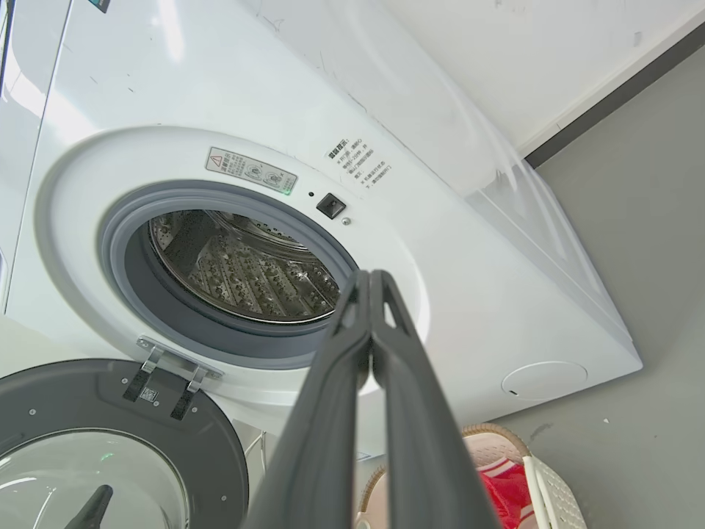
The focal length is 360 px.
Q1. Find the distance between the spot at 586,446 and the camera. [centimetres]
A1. 49.1 cm.

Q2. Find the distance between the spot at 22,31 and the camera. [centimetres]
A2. 26.2 cm.

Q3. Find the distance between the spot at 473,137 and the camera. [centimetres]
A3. 51.2 cm.

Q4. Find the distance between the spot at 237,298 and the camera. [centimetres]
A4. 79.5 cm.

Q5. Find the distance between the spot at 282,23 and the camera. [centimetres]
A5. 25.2 cm.

